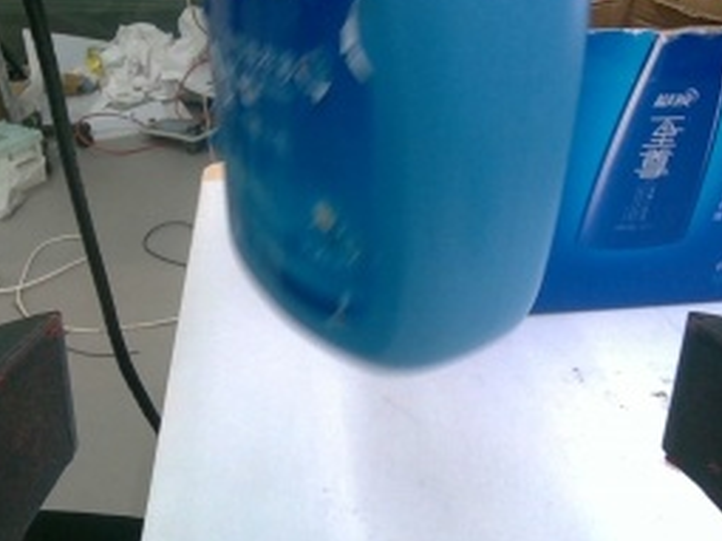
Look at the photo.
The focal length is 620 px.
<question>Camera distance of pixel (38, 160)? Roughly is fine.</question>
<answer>252 cm</answer>
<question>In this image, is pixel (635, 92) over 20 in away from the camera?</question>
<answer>no</answer>
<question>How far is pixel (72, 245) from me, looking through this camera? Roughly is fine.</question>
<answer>204 cm</answer>
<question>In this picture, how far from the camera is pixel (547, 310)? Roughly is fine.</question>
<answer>36 cm</answer>
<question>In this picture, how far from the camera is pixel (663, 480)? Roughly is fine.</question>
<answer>26 cm</answer>
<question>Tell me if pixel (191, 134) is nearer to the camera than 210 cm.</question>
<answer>no</answer>
